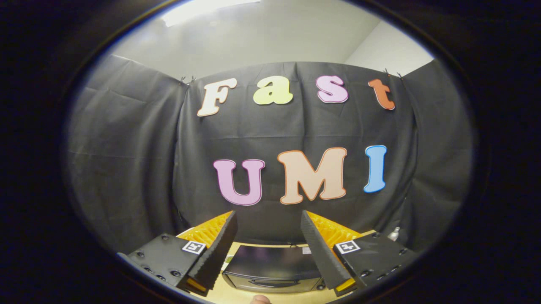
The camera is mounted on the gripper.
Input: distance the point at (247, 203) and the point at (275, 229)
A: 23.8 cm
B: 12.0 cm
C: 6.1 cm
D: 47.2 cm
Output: A: 23.8 cm
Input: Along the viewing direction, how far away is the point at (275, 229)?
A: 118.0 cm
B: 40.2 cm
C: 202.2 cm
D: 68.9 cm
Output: D: 68.9 cm
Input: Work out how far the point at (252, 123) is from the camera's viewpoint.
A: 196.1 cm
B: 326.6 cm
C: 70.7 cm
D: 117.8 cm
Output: C: 70.7 cm
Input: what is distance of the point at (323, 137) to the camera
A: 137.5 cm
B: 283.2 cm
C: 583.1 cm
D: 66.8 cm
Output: D: 66.8 cm
